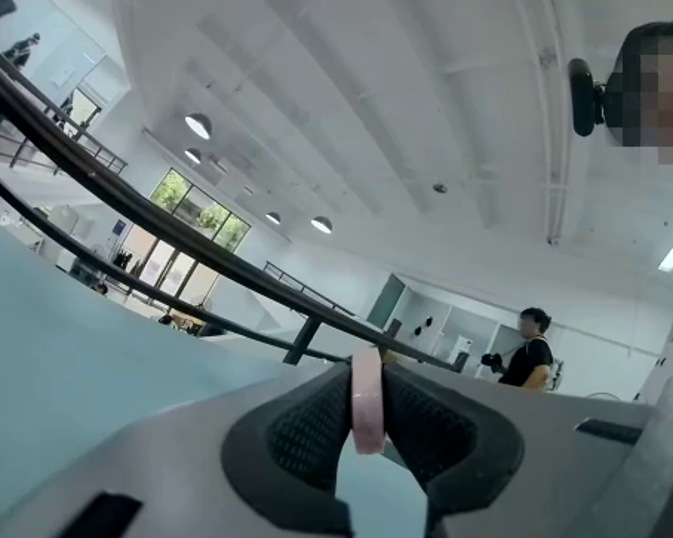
Q1. If I'm looking through this camera, how far away is point 497,200?
A1. 10 ft.

Q2. nearer the camera? point 191,95 or point 504,166
A2. Point 504,166.

Q3. Is point 315,117 farther from the camera than point 355,230, or is it the other way around?
A3. Point 355,230.

Q4. How far is point 497,200 located from point 393,212?
A4. 9 ft.

Q5. distance from camera to point 417,52?
A5. 5 ft.

Q6. I'm wondering how far point 504,166 is from point 191,95.
A6. 23 ft.

